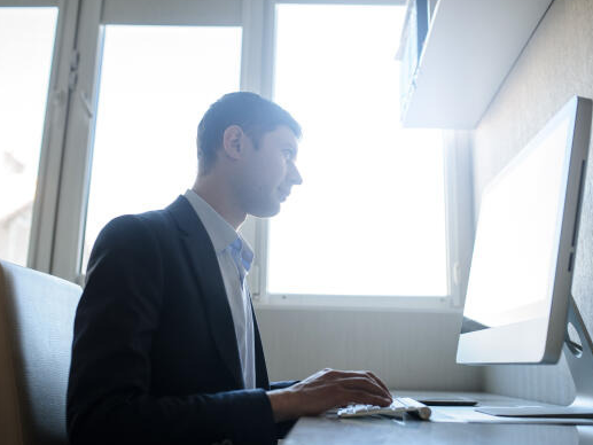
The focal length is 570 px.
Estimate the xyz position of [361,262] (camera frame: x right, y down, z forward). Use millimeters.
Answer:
(256, 155, 2209)

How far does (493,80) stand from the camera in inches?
72.5

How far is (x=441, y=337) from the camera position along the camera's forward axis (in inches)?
78.9

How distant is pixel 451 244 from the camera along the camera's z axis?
2175mm

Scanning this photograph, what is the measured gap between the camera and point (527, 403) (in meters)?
1.34

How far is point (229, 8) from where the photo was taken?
244 centimetres

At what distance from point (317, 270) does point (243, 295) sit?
0.98 m

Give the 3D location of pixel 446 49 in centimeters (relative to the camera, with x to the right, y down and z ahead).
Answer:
(45, -52, 170)

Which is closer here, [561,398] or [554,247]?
[554,247]

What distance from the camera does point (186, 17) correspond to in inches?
96.7

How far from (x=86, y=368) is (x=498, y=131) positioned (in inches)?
60.8

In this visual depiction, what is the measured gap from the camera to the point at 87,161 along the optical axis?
91.2 inches

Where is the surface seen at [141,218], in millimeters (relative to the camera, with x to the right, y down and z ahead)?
(-267, -7, 979)

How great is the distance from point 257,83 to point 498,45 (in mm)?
1008

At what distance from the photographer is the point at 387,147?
7.65ft

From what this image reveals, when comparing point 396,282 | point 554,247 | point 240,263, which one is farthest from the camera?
point 396,282

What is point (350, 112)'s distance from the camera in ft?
7.79

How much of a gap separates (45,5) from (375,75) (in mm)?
1471

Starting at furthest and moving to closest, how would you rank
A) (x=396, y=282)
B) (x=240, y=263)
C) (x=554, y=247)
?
(x=396, y=282) → (x=240, y=263) → (x=554, y=247)

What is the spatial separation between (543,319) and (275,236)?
1.53 meters

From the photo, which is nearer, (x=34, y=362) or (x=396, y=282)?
(x=34, y=362)

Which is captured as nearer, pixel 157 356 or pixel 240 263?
pixel 157 356

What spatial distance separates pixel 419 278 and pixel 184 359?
145cm
